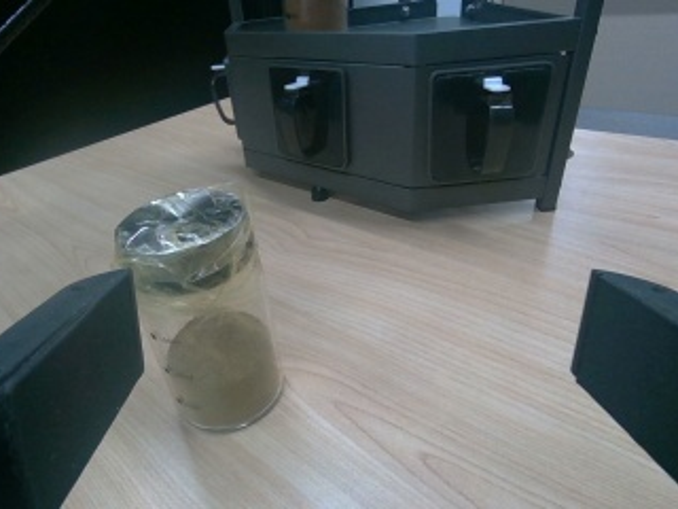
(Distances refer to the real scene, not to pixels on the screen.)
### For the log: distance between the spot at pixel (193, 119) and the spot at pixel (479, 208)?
22.8 inches.

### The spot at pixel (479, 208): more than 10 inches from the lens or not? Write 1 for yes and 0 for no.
1

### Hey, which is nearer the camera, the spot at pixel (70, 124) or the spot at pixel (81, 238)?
The spot at pixel (81, 238).

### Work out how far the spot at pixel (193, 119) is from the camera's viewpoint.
32.4 inches.

